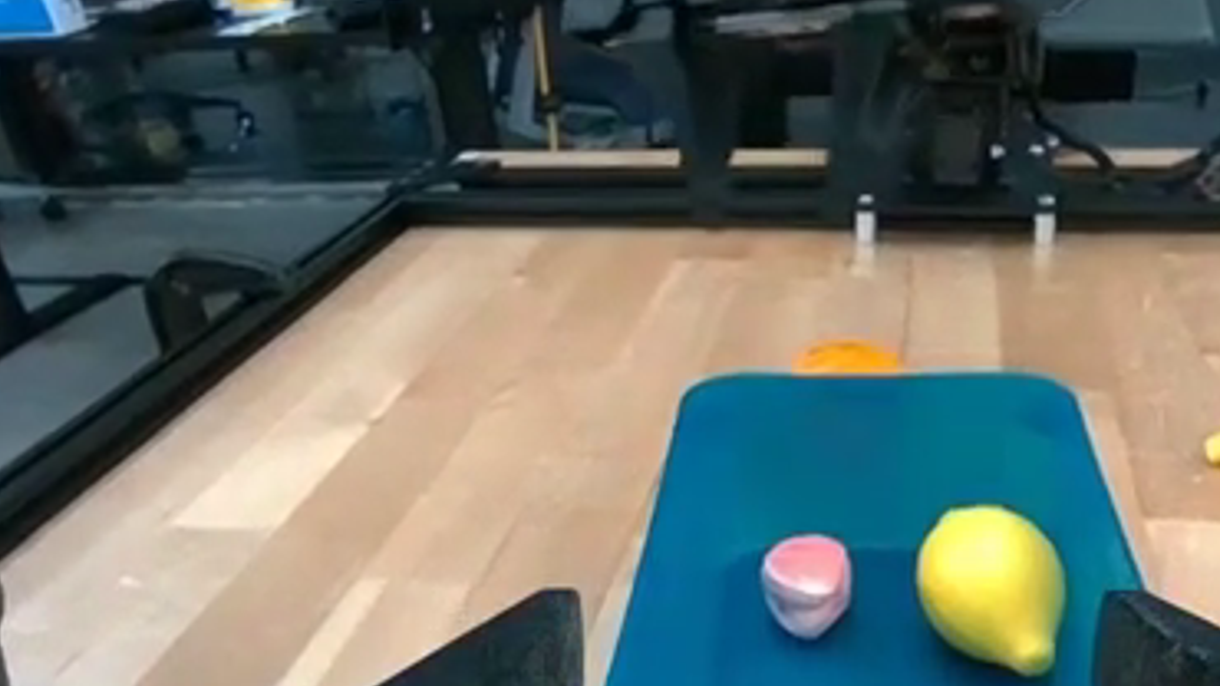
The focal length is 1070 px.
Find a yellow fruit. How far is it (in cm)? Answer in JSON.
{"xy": [990, 588], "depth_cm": 30.9}
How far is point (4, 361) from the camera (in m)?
2.677
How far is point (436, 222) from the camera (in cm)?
72.5
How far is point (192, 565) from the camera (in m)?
0.398
